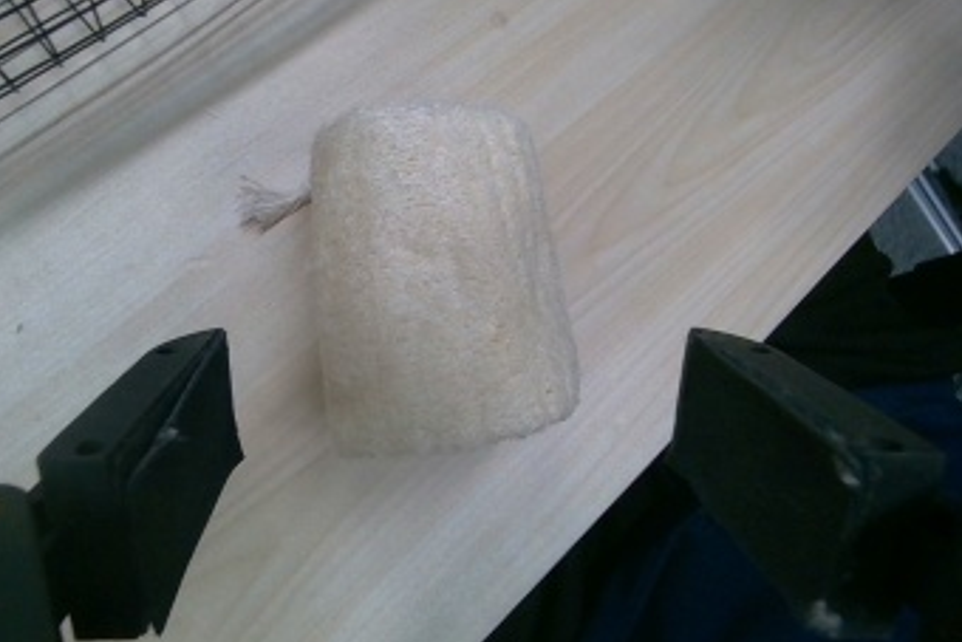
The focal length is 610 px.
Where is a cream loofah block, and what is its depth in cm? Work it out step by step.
Pixel: (448, 346)
Edges: (419, 105), (459, 448)
Span in pixels = sqrt((459 - 419)**2 + (448 - 105)**2) = 345 px
True span ~ 7.4 cm
Distance = focal length * true span / span in pixels = 610 * 7.4 / 345 = 13.1 cm
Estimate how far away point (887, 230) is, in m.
1.18
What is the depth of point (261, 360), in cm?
17.6
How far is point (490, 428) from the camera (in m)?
0.13
